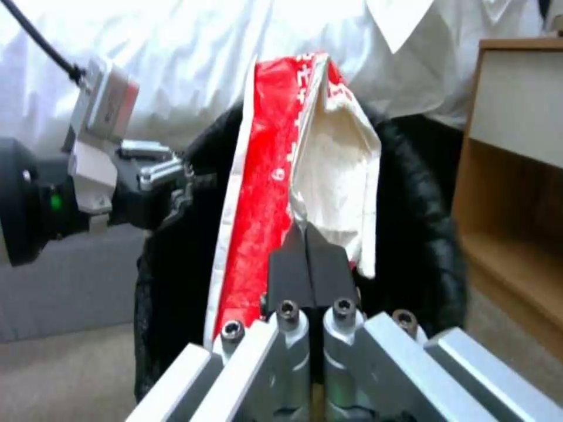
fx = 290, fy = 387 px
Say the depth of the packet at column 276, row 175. About 17.3cm from the camera.
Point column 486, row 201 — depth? I'd estimate 76.6cm.
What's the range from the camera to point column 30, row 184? Point column 30, row 184 sits about 19.6cm away.
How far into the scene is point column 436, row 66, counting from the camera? Around 60.7cm.
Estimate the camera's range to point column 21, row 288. 58.0cm, roughly.
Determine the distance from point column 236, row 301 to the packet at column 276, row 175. approx 5.9cm
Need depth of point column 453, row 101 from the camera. Close to 67.3cm.
